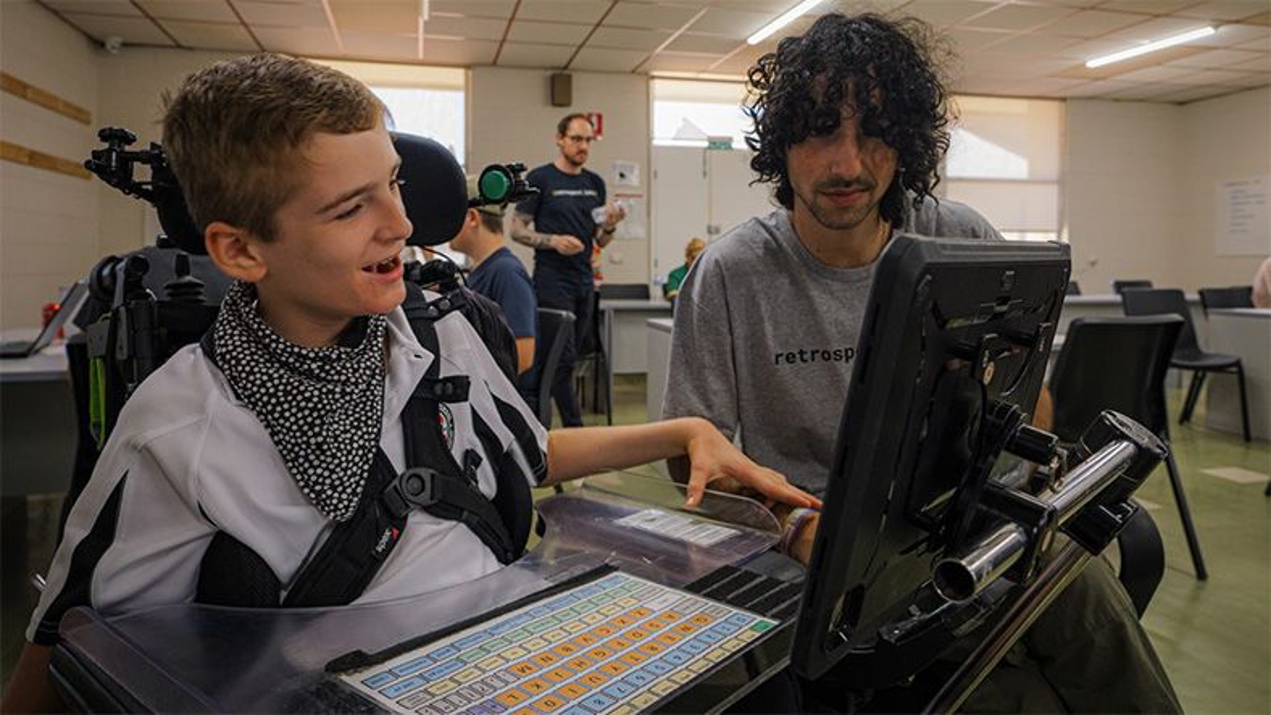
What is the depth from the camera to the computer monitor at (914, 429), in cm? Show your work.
Edges: (925, 237), (820, 677)
Physical size parallel to the image plane ≈ 27.4 cm
Size in pixels = √((925 − 820)² + (677 − 237)²) = 452 px
Focal length ≈ 840 px
Distance = focal length × physical size / size in pixels = 840 × 27.4 / 452 = 50.9 cm
